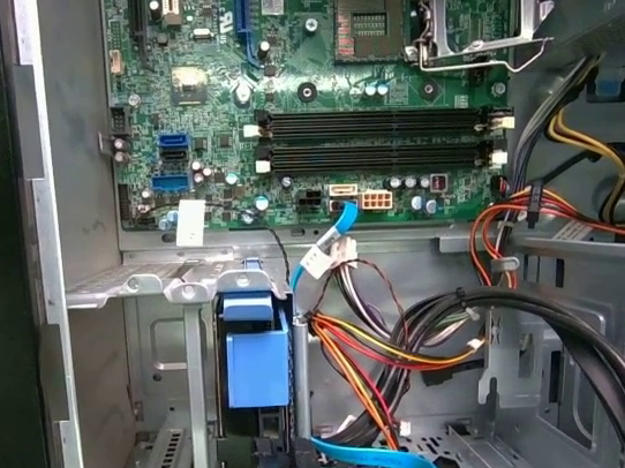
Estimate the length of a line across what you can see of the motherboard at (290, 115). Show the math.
Actual size: about 23.4 cm
Opposite edges: (111, 115), (507, 115)
Apparent size = 507 - 111 = 396 px
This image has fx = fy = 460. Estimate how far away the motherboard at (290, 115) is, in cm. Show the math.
Depth = focal length * actual size / apparent size = 460 * 23.4 / 396 = 27.2 cm
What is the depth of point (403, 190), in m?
0.285
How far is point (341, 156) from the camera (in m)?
0.279
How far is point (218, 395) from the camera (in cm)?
16.0
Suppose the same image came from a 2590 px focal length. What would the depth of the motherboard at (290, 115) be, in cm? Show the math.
Depth = focal length * actual size / apparent size = 2590 * 23.4 / 396 = 153.0 cm
